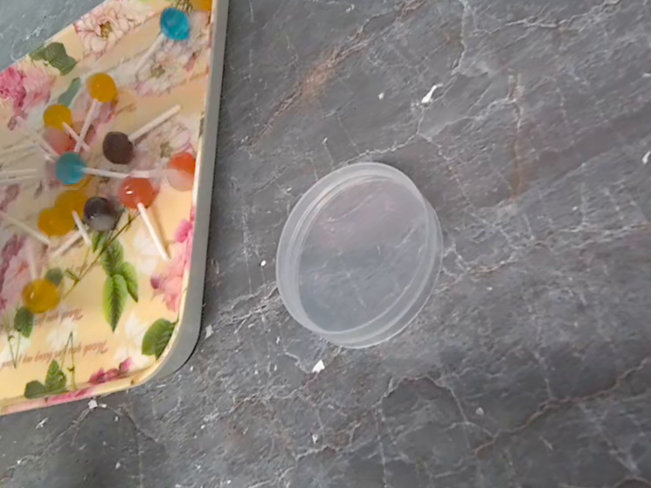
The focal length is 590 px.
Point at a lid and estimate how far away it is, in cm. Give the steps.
Location: (362, 230)
Endpoints: (309, 329), (409, 179)
Span in the image = √((409 − 309)² + (329 − 179)²) = 180 px
Real span ≈ 5.6 cm
Distance = focal length × real span / span in the image = 590 × 5.6 / 180 = 18.4 cm
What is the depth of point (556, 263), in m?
0.16
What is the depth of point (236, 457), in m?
0.20
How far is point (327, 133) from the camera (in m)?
0.22
